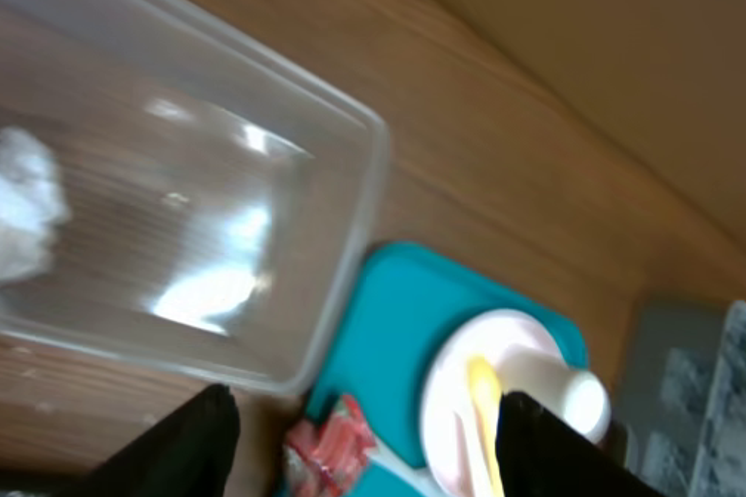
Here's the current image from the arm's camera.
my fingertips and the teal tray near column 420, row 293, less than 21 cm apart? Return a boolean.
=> False
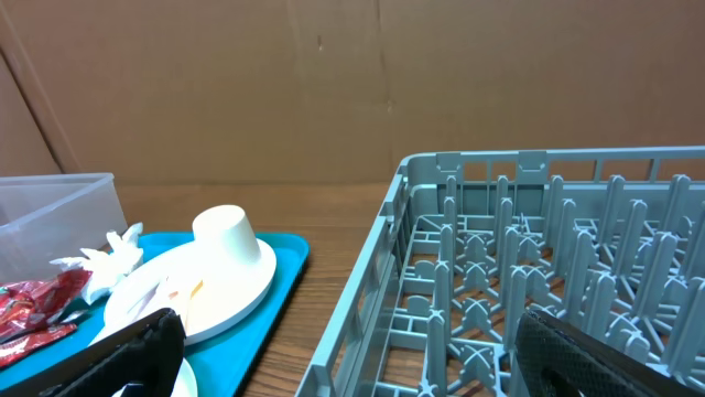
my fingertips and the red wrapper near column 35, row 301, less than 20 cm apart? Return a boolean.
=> False
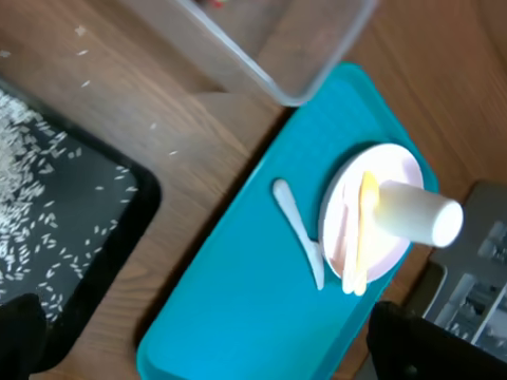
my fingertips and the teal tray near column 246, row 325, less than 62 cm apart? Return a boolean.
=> True
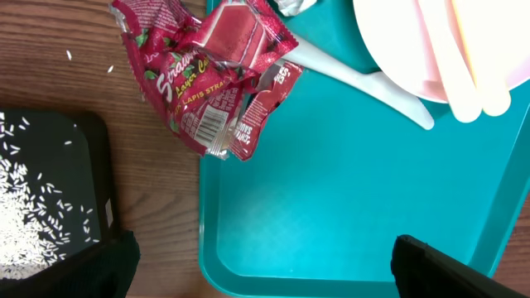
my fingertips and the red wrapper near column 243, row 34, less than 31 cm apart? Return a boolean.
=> True
